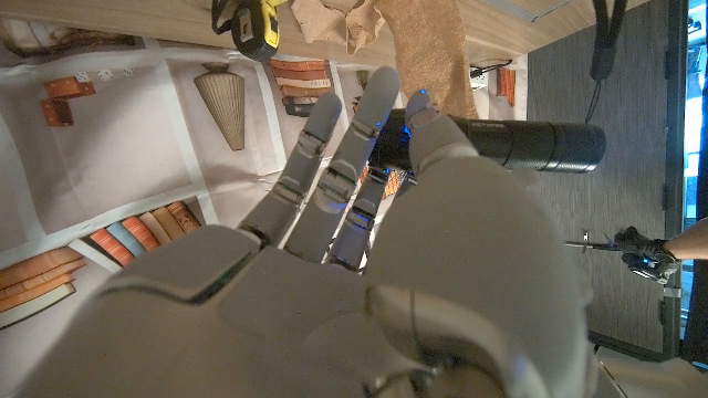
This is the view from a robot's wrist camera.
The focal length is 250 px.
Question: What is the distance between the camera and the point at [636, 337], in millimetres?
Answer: 1494

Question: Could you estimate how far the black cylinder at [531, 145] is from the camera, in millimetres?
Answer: 132

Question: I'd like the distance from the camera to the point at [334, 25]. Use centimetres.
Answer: 39.7

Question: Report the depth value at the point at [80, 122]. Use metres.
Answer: 0.336

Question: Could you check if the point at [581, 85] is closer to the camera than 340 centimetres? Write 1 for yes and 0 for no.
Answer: 1

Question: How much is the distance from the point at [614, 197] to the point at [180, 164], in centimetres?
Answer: 211.2

